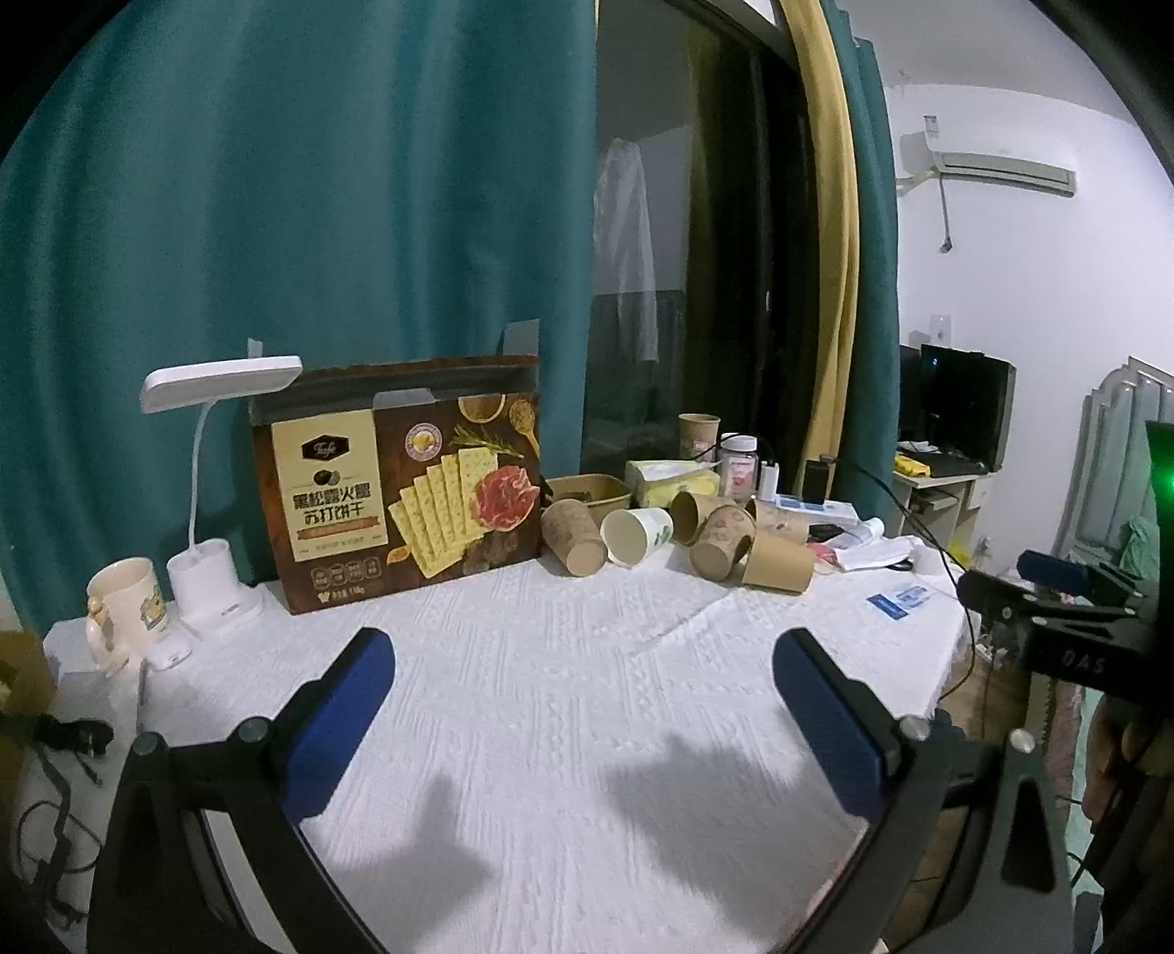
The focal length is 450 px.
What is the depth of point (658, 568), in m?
0.579
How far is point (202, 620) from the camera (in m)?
0.369
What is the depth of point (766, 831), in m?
0.223
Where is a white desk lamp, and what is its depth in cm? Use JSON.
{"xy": [213, 601], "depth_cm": 38.9}
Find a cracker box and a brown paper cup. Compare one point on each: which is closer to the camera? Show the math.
Cracker box: pixel (397, 478), depth ≈ 46.8 cm
Brown paper cup: pixel (569, 528), depth ≈ 56.7 cm
Depths: 46.8 < 56.7
Closer to the camera: cracker box
